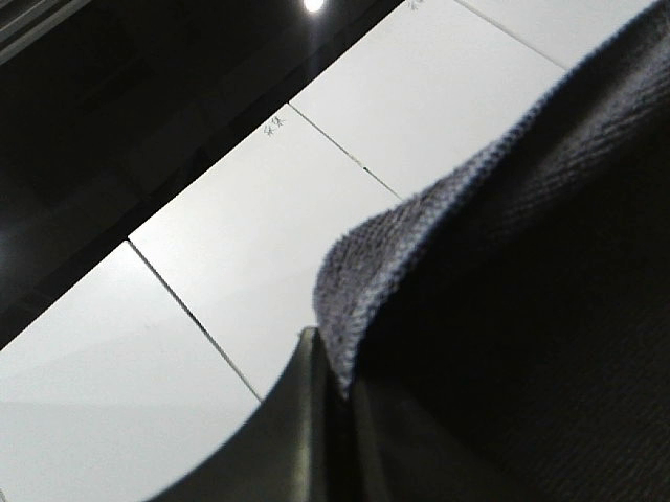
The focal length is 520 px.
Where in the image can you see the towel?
[503, 272]

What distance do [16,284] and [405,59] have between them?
243.9cm

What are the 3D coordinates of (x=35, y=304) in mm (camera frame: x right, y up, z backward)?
(-1447, -374, -2535)

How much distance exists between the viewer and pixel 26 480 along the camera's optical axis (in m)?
0.788

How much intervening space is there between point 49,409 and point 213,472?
91.6 centimetres

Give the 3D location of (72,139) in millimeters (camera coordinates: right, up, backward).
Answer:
(-1388, 472, -2782)

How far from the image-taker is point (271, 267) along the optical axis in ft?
2.906

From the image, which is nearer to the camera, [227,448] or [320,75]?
[227,448]

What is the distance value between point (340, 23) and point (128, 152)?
1447mm

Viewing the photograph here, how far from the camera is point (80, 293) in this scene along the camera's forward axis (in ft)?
2.975

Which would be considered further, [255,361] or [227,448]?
[255,361]

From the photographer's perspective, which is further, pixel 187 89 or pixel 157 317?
pixel 187 89

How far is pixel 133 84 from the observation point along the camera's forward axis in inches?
112.93

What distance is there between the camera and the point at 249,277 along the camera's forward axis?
2.894ft

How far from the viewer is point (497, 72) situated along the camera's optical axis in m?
1.008

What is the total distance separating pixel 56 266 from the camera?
8.713ft

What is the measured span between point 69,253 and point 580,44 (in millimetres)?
2520

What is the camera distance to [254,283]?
87.6 cm
